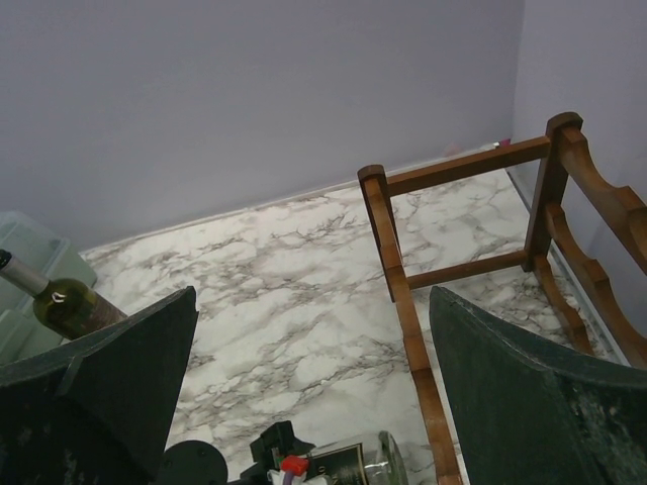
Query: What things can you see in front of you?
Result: I can see a wooden rack, a dark wine bottle, a pale green plastic container, and a clear glass object with a dark label on a marbled surface.
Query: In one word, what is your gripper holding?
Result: Nothing
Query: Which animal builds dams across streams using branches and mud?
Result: The beaver
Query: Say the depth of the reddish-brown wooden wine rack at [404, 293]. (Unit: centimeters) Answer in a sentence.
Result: It's roughly 35.2 cm from the lens.
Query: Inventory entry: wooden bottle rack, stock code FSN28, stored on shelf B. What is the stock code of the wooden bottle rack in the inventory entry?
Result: The stock code is FSN28.
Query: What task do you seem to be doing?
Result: I seem to be placing a bottle in the wooden rack, or getting ready to.
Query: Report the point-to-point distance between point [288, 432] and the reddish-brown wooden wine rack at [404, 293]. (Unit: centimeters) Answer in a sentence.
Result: I'd say 19.6 cm.
